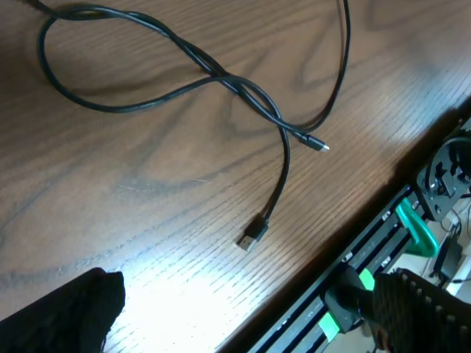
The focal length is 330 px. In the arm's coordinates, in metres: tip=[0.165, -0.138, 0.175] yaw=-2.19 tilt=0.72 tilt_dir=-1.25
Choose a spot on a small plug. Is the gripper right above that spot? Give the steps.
Small plug: pixel (256, 228)
Where the gripper would land: (142, 235)
Gap right in the picture ~ 0.102 m
Gap up in the picture ~ 0.004 m
Picture right, in the arm's axes = (cos(yaw), sin(yaw)) = (cos(-2.19), sin(-2.19)) = (-0.580, -0.814)
Picture up, in the arm's axes = (-sin(yaw), cos(yaw)) = (0.814, -0.580)
Move = gap right * picture right + gap up * picture up = 0.102 * (-0.580, -0.814) + 0.004 * (0.814, -0.580) = (-0.056, -0.085) m
New position = tip + move = (0.165, -0.138) + (-0.056, -0.085) = (0.109, -0.223) m
Distance to move = sqrt((-0.056)**2 + (-0.085)**2) = 0.102 m
Lined up (within 0.02 m)? 0.102 >= 0.02, so no
